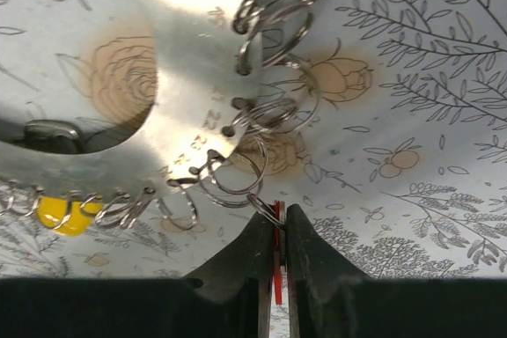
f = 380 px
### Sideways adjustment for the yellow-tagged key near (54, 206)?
My estimate is 9.3 cm left.

